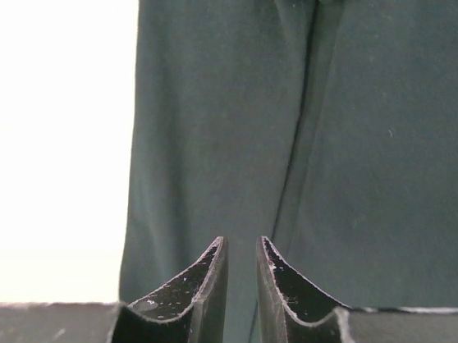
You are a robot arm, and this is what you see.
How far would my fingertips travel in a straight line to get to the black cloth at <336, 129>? Approx. 8.7 cm
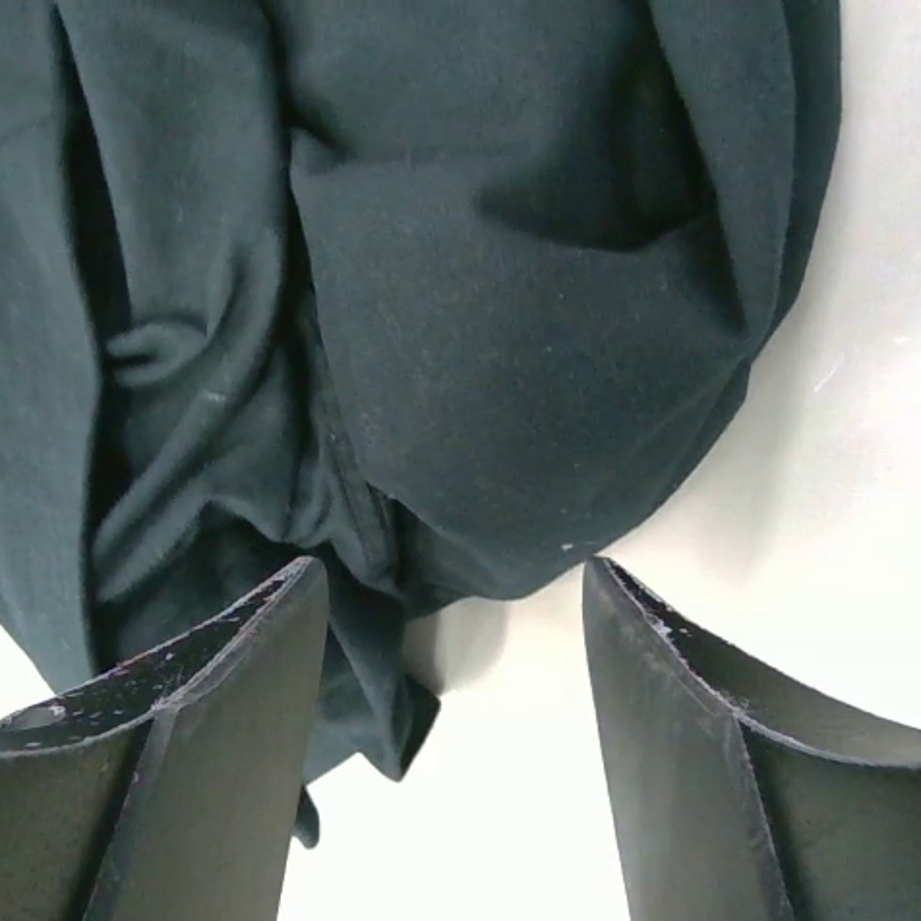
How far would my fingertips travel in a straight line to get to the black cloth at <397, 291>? Approx. 5.5 cm
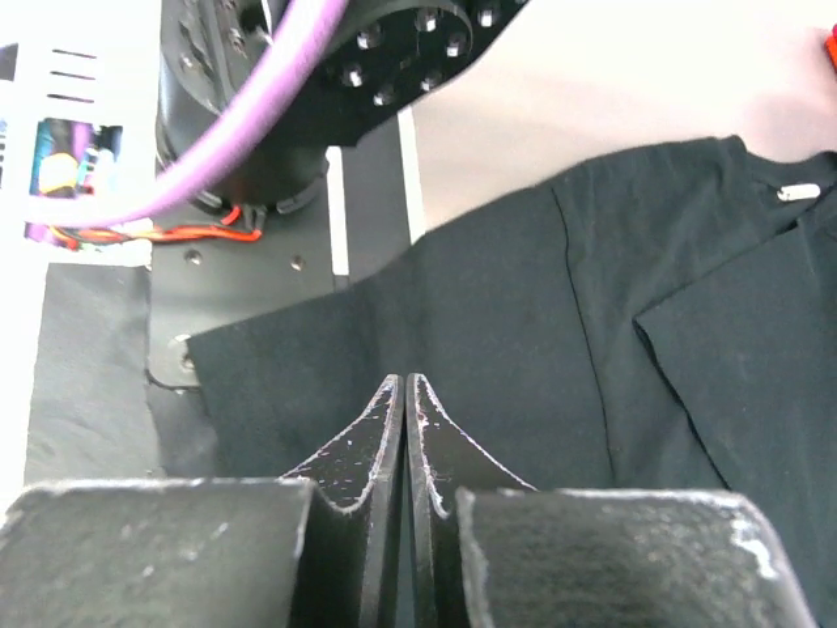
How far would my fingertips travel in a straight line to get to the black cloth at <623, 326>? Approx. 17.3 cm
